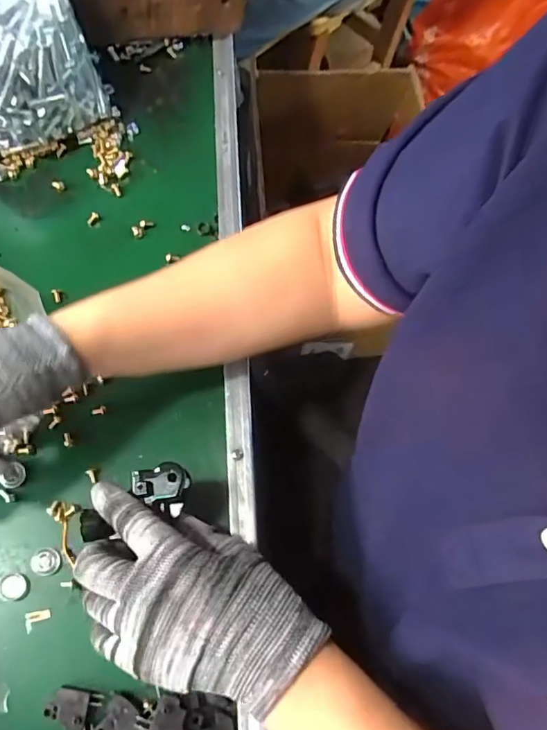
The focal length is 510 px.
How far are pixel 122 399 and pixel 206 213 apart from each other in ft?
0.571

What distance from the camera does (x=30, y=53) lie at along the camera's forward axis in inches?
14.54

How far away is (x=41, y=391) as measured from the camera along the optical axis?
0.269 metres

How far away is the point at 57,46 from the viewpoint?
39.4cm

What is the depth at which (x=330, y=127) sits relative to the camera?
2.779 feet

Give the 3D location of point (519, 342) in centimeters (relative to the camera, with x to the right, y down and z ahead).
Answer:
(9.0, -0.5, 22.4)

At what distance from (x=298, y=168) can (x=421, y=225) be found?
667 mm

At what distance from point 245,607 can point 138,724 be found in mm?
119

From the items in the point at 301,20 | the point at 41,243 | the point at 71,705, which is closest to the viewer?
the point at 71,705

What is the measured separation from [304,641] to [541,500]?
122mm

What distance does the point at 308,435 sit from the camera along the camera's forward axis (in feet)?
1.494

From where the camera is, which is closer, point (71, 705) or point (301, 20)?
point (71, 705)

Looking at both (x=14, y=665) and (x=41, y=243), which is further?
(x=41, y=243)

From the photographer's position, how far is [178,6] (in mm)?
476

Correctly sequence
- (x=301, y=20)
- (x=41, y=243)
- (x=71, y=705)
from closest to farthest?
(x=71, y=705) < (x=41, y=243) < (x=301, y=20)

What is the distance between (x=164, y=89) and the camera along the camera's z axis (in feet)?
1.608

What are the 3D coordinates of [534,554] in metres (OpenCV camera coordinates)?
(0.097, 0.077, 0.213)

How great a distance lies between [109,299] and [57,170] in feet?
0.674

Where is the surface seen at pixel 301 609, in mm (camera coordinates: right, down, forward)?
(12, 127, 254)

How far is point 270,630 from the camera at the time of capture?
240 mm

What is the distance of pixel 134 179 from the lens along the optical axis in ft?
1.473

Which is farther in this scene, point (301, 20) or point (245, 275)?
point (301, 20)

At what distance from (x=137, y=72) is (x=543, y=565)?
1.637 feet
